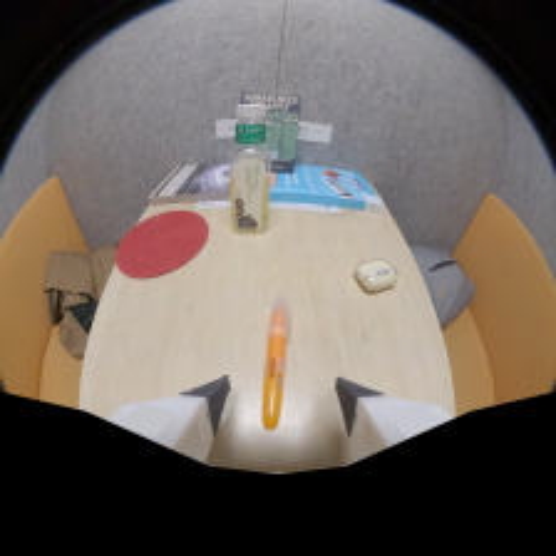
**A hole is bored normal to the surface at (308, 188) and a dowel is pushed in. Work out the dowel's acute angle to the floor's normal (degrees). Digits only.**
2

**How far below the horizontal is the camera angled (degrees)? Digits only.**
48

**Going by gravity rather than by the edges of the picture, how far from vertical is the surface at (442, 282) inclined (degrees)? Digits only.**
72

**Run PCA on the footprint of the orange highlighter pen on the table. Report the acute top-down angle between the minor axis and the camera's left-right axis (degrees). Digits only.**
0

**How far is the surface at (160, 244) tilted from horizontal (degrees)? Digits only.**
0

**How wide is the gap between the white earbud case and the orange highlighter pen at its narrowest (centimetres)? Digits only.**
11.1

